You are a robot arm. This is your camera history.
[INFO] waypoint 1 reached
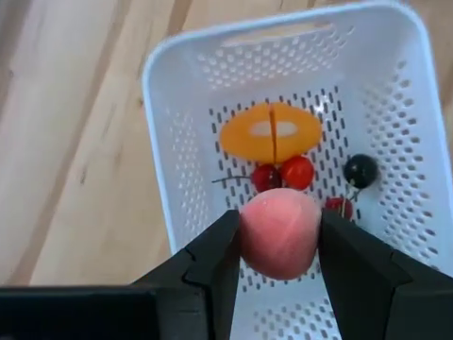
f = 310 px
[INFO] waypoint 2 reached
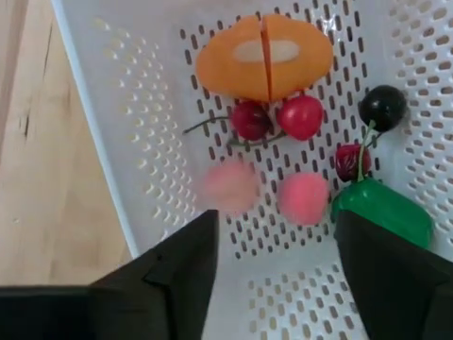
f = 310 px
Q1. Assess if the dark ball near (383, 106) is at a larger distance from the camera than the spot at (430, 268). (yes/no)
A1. yes

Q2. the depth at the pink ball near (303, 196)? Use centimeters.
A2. Its depth is about 16.6 cm.

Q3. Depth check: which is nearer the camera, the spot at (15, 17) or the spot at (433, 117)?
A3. The spot at (433, 117) is nearer the lens.

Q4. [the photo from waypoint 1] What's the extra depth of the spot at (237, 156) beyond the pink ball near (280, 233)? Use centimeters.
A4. Depth difference is 13.5 cm.

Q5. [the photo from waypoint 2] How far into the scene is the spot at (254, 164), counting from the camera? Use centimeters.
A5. Somewhere near 18.8 cm.

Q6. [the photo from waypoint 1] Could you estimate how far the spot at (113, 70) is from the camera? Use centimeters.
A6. Roughly 24.4 cm from the viewpoint.

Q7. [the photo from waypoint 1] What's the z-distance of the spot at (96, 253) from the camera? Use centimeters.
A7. Looks like 24.9 cm.

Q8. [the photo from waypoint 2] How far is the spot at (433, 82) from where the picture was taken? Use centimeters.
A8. 13.9 cm.

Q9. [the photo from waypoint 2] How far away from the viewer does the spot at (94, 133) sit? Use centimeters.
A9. The camera is 10.4 cm from the spot at (94, 133).

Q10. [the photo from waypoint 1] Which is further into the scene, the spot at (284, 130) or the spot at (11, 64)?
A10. The more distant is the spot at (11, 64).

